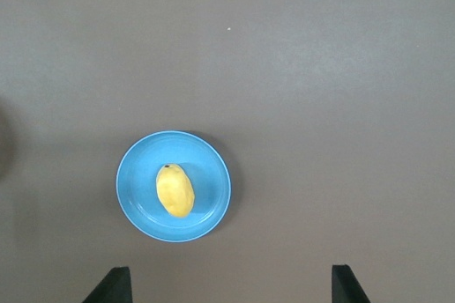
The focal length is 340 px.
1. What would a ruler say the potato is, lengthwise? Roughly is fine.
around 9 cm
2. Teleop here, how wide is the potato so I can set the jaws? Roughly is fine.
around 6 cm
3. From the camera, how far is the potato? Roughly is fine.
around 54 cm
